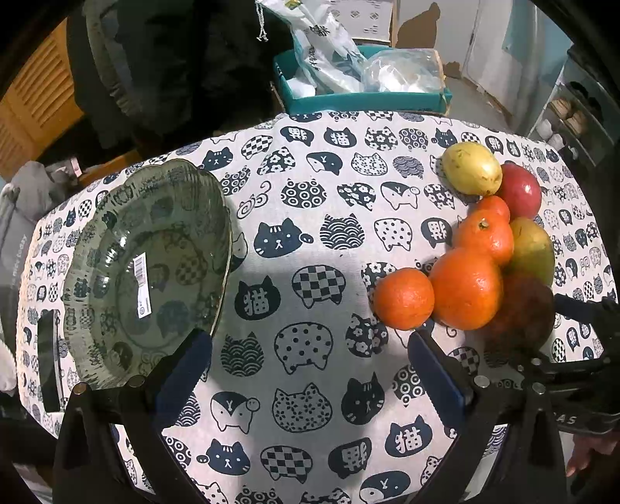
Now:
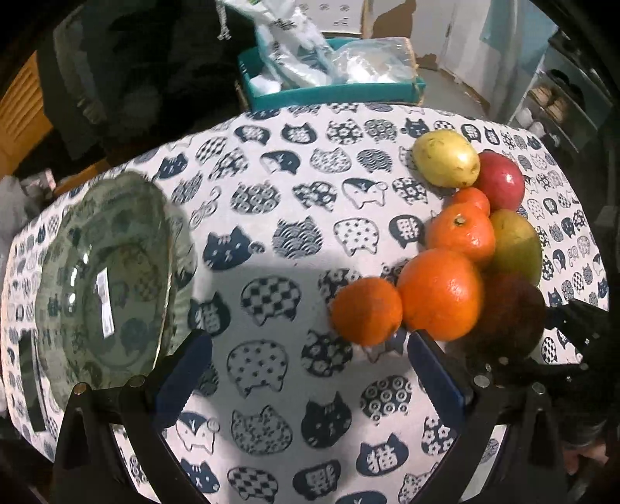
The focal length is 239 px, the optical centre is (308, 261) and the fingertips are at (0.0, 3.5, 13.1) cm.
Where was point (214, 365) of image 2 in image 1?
[260, 345]
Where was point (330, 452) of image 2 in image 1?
[365, 430]
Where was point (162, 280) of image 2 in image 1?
[208, 265]
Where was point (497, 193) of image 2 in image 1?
[516, 202]
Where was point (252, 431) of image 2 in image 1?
[294, 408]
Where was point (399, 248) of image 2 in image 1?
[429, 247]
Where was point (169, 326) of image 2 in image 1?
[217, 307]
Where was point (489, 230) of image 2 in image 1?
[509, 235]
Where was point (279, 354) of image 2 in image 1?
[325, 335]
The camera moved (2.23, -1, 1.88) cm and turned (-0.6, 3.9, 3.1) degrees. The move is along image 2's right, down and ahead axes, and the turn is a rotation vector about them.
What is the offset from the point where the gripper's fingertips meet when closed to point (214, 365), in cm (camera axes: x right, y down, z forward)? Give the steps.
In image 1: (260, 345)
Lens distortion: too large to triangulate
Estimated depth ≈ 14.8 cm
Right of the camera ≈ -6.7 cm
Down from the camera ≈ 7.4 cm
Offset = (right, down, depth) − fingertips = (-6.7, 7.4, 14.8) − (0.0, 3.5, 13.1) = (-6.7, 3.9, 1.7) cm
Between the fingers? no
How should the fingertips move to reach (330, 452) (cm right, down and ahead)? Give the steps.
In image 1: (365, 430)
Lens distortion: too large to triangulate
Estimated depth ≈ 11.9 cm
Right of the camera ≈ 1.5 cm
Down from the camera ≈ 12.5 cm
Offset = (right, down, depth) − fingertips = (1.5, 12.5, 11.9) − (0.0, 3.5, 13.1) = (1.5, 9.0, -1.2) cm
Between the fingers? no
